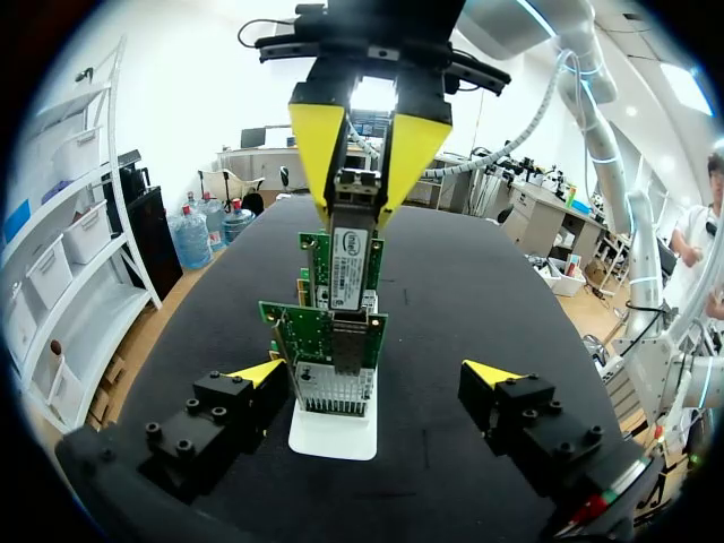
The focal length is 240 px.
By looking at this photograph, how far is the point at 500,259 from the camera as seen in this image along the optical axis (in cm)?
49.5

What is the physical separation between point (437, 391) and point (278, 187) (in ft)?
10.72

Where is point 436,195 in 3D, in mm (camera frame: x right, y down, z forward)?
(780, -1012, 2765)

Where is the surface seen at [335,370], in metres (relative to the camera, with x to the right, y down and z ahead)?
(-0.022, 0.054, 0.127)

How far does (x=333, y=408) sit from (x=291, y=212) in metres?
0.53

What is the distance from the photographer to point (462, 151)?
2.49m

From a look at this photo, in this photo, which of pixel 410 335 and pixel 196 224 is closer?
pixel 410 335

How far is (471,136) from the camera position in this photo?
7.809 ft

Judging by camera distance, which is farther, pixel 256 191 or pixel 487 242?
pixel 256 191

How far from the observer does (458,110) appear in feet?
7.26

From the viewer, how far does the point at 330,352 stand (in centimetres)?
12.6

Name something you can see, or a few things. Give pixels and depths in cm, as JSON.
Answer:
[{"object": "card", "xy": [299, 327], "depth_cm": 11.7}, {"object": "silver optical module", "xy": [352, 268], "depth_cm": 9.4}]

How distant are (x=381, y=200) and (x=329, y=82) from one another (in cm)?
6.4

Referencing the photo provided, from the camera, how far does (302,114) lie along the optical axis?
3.16 inches

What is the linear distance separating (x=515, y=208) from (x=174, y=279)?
279.3cm

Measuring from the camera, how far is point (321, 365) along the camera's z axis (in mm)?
131

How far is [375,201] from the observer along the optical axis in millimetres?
83

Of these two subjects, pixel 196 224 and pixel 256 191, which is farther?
pixel 256 191
